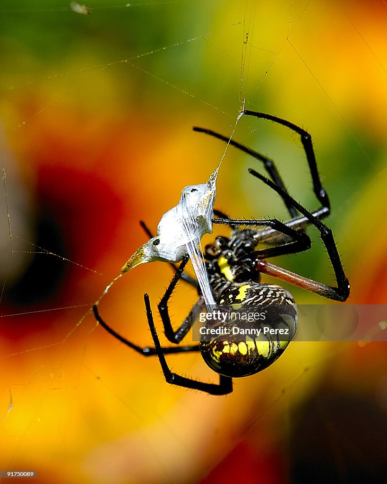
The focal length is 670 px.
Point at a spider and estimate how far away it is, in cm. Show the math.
Pixel: (245, 277)
Edges: (185, 387), (309, 135)
Span in pixels = √((309 - 185)² + (387 - 135)²) = 281 px
Real span ≈ 3.4 cm
Distance = focal length · real span / span in pixels = 670 · 3.4 / 281 = 8.1 cm
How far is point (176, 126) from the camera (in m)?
0.092
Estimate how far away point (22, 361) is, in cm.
8.7
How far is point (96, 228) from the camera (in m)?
0.089
